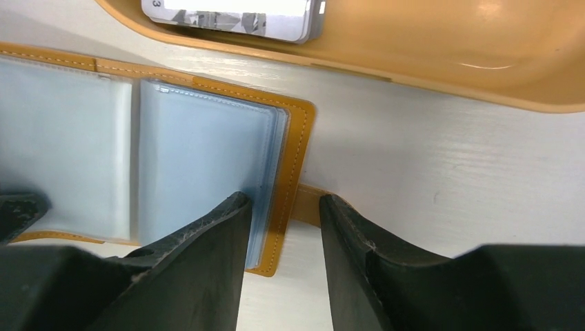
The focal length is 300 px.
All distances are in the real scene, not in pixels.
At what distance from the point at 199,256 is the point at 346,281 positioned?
0.044m

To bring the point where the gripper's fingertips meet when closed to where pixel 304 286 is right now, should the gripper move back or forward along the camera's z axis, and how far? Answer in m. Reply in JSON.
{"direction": "forward", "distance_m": 0.029}

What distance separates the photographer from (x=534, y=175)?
0.141 m

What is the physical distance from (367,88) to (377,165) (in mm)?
38

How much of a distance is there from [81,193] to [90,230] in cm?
2.4

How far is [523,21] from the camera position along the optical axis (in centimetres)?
11.6

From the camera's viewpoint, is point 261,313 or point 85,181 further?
point 261,313

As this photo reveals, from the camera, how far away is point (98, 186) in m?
0.154

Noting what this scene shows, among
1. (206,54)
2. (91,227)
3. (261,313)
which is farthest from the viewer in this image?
(261,313)

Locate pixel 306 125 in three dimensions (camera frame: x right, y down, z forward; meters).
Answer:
(0.008, -0.018, 0.142)

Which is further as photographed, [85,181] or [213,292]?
[85,181]

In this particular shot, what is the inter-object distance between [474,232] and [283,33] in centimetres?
13.9

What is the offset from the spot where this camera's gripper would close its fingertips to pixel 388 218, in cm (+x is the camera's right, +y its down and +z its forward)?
(5.4, 1.1, 0.7)

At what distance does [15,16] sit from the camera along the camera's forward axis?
0.137 m

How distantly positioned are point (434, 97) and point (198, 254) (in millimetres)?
118

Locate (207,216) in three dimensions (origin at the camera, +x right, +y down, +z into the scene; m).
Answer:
(-0.030, 0.019, 0.108)

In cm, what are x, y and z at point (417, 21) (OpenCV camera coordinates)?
(5.2, -5.8, 12.0)

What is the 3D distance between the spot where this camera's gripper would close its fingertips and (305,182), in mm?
14

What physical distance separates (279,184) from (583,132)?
0.140 metres

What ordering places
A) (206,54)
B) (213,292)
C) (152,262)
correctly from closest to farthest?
(152,262), (213,292), (206,54)

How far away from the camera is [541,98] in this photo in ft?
0.321

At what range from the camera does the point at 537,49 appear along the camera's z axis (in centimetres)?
11.8

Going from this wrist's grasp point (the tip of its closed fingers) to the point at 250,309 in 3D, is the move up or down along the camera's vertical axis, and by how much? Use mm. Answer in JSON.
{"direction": "down", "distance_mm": 74}

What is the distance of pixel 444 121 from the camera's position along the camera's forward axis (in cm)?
13.6

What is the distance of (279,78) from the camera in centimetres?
13.6

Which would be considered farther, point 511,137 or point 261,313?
point 261,313

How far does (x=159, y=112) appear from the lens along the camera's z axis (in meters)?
0.137
